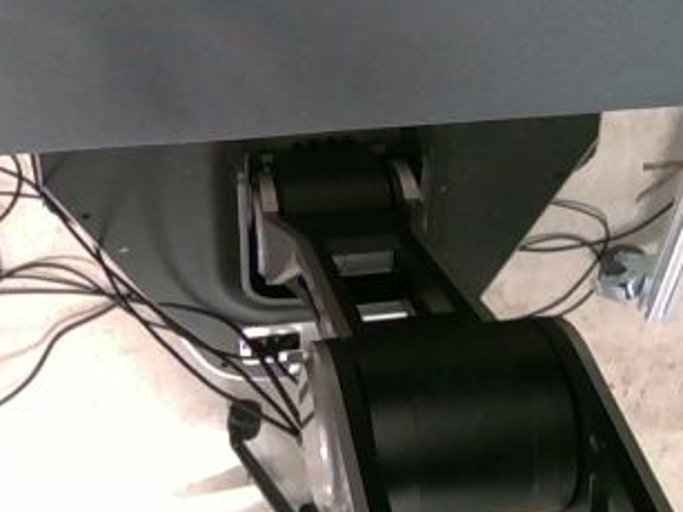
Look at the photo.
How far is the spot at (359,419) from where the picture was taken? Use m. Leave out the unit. 0.512
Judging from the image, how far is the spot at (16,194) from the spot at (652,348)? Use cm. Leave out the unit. 106.7
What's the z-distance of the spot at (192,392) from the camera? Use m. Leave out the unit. 1.406
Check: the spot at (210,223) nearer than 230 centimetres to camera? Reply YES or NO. YES.
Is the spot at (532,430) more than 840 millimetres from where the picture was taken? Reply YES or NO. NO.
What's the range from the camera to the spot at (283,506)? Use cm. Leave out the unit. 149.4
